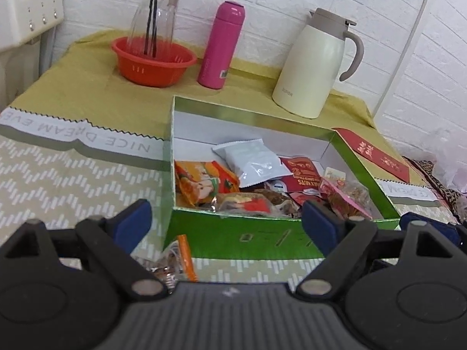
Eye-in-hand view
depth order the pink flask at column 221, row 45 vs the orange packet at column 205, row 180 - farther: the pink flask
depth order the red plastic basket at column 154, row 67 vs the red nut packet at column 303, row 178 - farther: the red plastic basket
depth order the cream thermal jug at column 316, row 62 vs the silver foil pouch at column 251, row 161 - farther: the cream thermal jug
